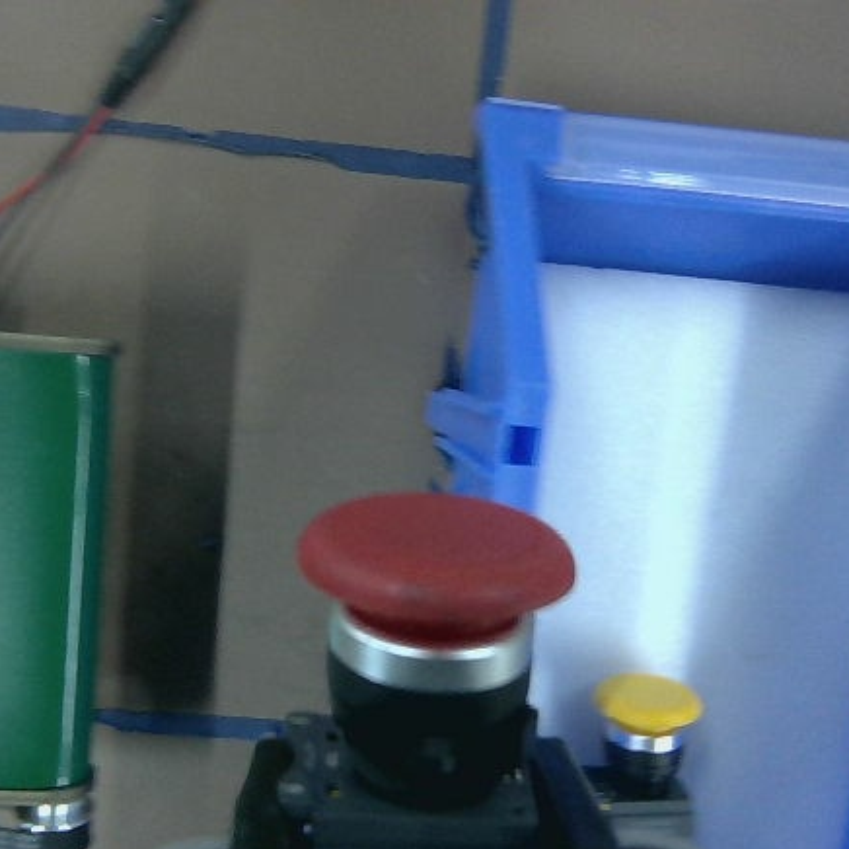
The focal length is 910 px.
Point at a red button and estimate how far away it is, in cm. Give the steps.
Position in the image: (431, 569)
Edges: (302, 568), (573, 568)
Size in pixels = 573 − 302 = 271 px
Actual size ≈ 4.0 cm
Depth = focal length × actual size ÷ size in pixels = 910 × 4.0 ÷ 271 = 13.4 cm
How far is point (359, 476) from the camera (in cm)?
37.6
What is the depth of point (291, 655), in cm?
38.4
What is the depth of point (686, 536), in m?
0.35
